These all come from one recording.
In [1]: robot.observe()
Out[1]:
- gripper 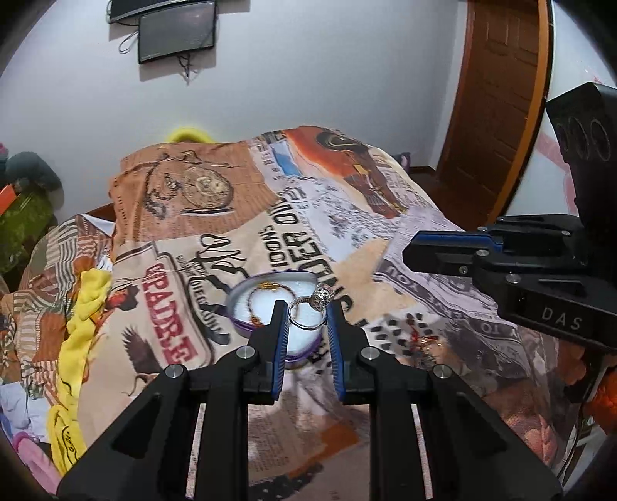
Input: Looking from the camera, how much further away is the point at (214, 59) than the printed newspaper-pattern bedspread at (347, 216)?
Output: About 48.9 cm.
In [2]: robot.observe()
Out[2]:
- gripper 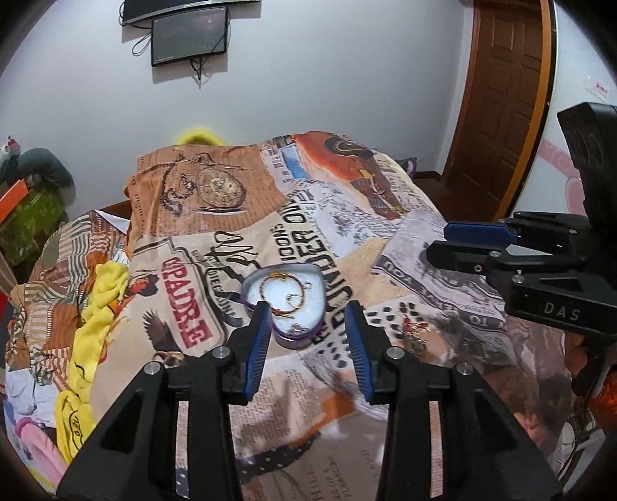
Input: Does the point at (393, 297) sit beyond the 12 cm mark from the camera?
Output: Yep.
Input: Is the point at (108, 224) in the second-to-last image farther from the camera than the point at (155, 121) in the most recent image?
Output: Nope.
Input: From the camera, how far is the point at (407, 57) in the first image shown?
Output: About 118.4 cm.
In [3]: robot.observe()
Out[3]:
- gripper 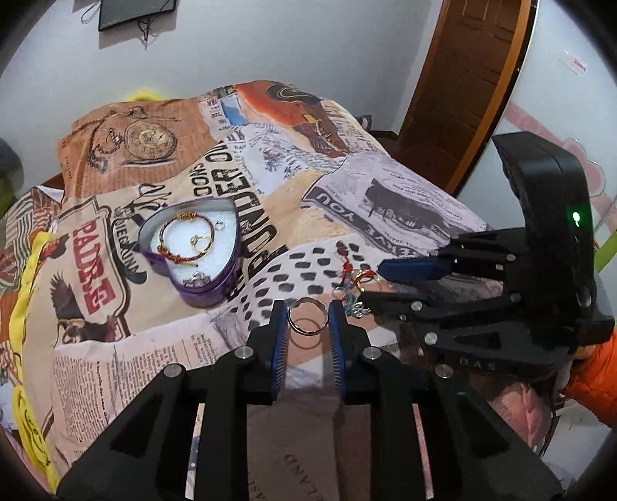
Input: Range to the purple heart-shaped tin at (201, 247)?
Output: About 19.2 cm.
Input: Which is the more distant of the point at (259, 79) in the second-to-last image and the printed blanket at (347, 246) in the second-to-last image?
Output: The point at (259, 79) in the second-to-last image.
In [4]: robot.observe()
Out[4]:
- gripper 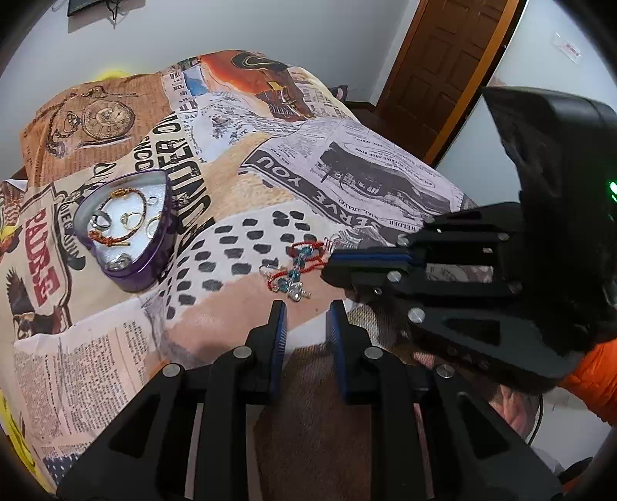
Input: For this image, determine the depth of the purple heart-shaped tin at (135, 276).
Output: About 13.5 cm.
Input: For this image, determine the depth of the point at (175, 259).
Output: About 15.5 cm.
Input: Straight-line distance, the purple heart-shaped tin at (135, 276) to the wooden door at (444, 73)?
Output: About 203.1 cm.
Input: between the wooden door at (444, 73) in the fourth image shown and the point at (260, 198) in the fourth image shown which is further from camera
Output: The wooden door at (444, 73) in the fourth image shown.
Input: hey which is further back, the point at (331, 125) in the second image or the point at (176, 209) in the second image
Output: The point at (331, 125) in the second image.
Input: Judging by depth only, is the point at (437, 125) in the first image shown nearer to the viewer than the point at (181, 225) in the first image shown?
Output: Nope.
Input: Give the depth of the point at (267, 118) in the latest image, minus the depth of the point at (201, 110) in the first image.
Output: -70.2 cm.
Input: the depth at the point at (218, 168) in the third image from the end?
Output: About 57.7 cm.
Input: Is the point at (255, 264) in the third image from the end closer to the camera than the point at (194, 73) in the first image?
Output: Yep.
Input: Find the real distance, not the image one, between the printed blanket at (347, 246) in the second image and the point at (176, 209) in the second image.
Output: About 36.2 cm.
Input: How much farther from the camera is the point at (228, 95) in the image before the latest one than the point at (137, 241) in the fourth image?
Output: 44.6 cm.
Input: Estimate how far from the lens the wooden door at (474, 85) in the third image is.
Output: About 111.0 cm.
